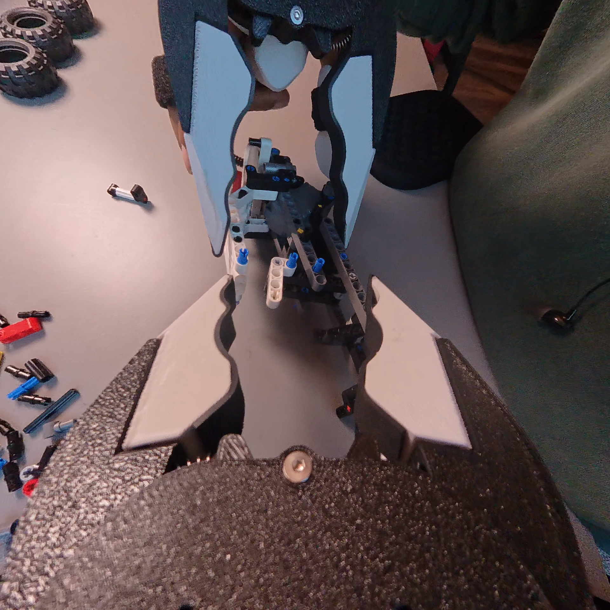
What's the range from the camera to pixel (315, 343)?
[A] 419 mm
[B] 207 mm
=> B
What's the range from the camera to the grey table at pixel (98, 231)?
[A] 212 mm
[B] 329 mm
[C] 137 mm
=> A
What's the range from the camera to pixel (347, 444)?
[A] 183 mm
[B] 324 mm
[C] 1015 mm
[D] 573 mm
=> A
